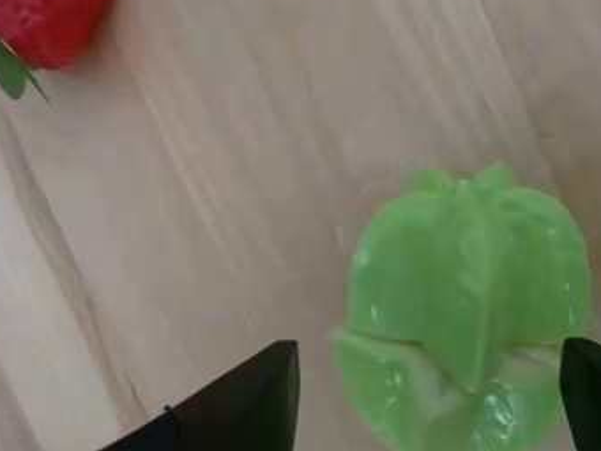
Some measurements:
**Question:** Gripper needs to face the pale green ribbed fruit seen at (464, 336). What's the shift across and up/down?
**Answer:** 0.6 cm to the right and 0.7 cm up should do it.

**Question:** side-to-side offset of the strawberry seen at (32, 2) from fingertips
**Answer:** Something like 9.5 cm to the left.

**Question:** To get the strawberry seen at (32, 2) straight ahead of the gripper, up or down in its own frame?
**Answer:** To aim directly at the strawberry seen at (32, 2), the end effector must shift, in its own frame, up.

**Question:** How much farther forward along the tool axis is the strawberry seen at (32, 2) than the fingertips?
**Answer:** It's 5.8 cm.

